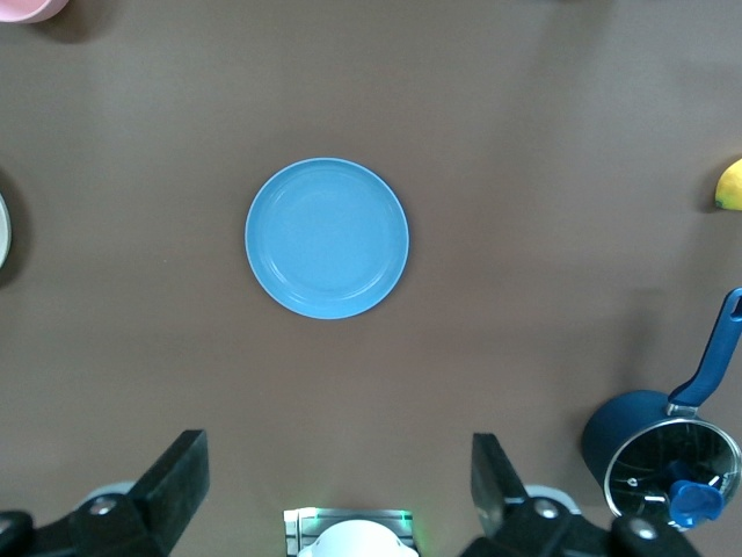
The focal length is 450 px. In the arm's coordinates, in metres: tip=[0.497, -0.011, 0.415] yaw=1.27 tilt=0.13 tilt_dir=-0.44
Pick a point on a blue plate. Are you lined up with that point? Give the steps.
Blue plate: pixel (326, 229)
Spot straight below the gripper: (367, 247)
Offset right in the image ≈ -0.052 m
Offset up in the image ≈ 0.023 m
Image right, in the arm's axes = (cos(yaw), sin(yaw)) = (cos(1.27), sin(1.27)) = (0.296, 0.955)
Image up, in the arm's axes = (-sin(yaw), cos(yaw)) = (-0.955, 0.296)
Move = offset right * image right + offset up * image up = -0.052 * (0.296, 0.955) + 0.023 * (-0.955, 0.296) = (-0.037, -0.043) m
New position = tip + move = (0.497, -0.011) + (-0.037, -0.043) = (0.460, -0.054) m
Distance to move = sqrt((-0.037)^2 + (-0.043)^2) = 0.057 m
Lined up (within 0.02 m)? 0.057 >= 0.02, so no
